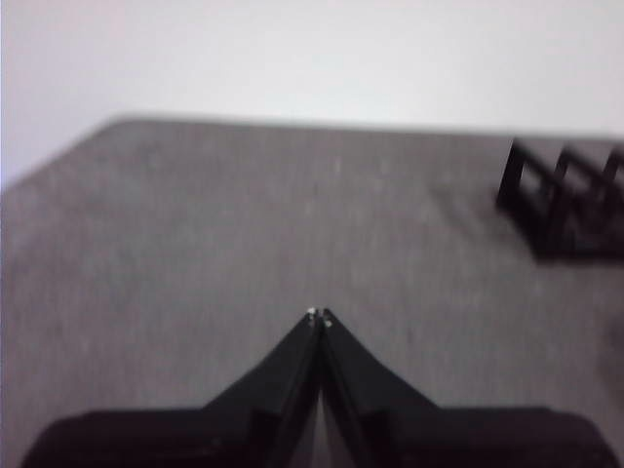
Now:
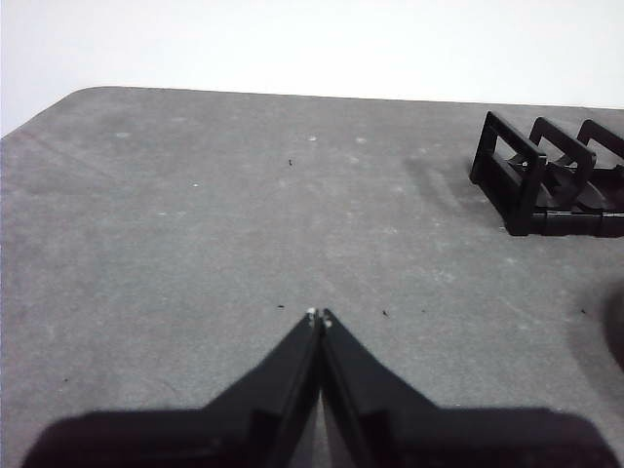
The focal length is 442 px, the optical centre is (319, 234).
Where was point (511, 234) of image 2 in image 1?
[538, 262]
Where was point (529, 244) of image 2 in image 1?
[557, 272]
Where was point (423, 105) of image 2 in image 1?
[447, 137]
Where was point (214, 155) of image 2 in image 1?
[242, 181]
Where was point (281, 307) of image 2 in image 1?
hidden
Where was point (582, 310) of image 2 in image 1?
[612, 334]
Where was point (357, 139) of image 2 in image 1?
[381, 168]
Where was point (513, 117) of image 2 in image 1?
[538, 148]
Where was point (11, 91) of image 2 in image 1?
[53, 121]
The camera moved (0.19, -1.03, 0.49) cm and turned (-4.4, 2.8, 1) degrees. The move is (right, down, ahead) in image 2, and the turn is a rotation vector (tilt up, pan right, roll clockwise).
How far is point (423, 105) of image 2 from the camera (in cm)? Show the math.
Match in image 1: (447, 137)
Lens distortion: small
With the camera's turn undone = (447, 137) rotated by (4.4, -2.8, -1) degrees = (424, 100)
Disparity in y = 100 - 105 = -5 px, too small to triangulate
Estimated depth ~ 73.0 cm
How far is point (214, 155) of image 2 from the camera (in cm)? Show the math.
Match in image 1: (242, 181)
Lens distortion: small
With the camera's turn undone = (242, 181) rotated by (4.4, -2.8, -1) degrees = (217, 147)
Disparity in y = 147 - 155 = -8 px, too small to triangulate
Estimated depth ~ 51.2 cm
